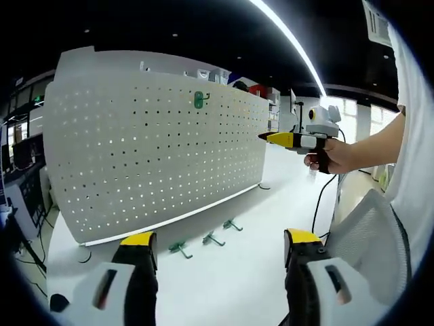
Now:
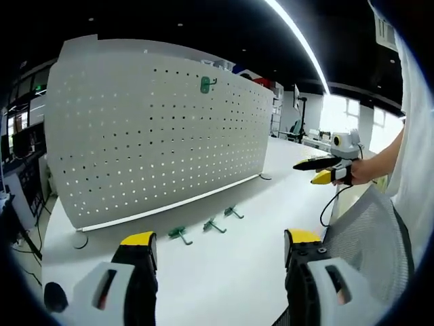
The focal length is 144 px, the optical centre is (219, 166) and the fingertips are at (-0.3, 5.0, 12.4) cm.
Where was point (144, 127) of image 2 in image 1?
[141, 145]
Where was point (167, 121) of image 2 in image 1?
[163, 139]
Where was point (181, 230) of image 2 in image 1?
[181, 244]
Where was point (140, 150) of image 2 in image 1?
[138, 168]
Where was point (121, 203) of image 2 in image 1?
[121, 219]
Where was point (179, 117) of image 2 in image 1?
[174, 134]
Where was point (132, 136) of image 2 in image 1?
[129, 155]
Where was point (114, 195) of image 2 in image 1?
[115, 212]
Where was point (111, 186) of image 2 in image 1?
[111, 203]
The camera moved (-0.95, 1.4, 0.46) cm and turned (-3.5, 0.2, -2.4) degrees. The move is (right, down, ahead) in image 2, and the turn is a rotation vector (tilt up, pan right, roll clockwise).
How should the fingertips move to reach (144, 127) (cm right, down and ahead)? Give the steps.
In image 1: (141, 145)
Lens distortion: too large to triangulate
Estimated depth ≈ 25.4 cm
Right of the camera ≈ -15.0 cm
Down from the camera ≈ -7.8 cm
From the fingertips = (right, down, depth) - fingertips = (-15.0, -7.8, 25.4) - (-0.3, 5.0, 12.4) = (-14.7, -12.8, 13.0) cm
Between the fingers? no
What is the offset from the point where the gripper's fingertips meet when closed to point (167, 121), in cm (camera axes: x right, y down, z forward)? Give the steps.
In image 1: (163, 139)
Lens distortion: small
Without the rotation = (163, 139) rotated by (3.5, -0.2, 2.4) degrees = (163, 127)
Disparity in y = 127 - 121 = 6 px, too small to triangulate
Estimated depth ≈ 28.5 cm
Right of the camera ≈ -11.1 cm
Down from the camera ≈ -9.5 cm
From the fingertips = (right, down, depth) - fingertips = (-11.1, -9.5, 28.5) - (-0.3, 5.0, 12.4) = (-10.8, -14.5, 16.1) cm
Between the fingers? no
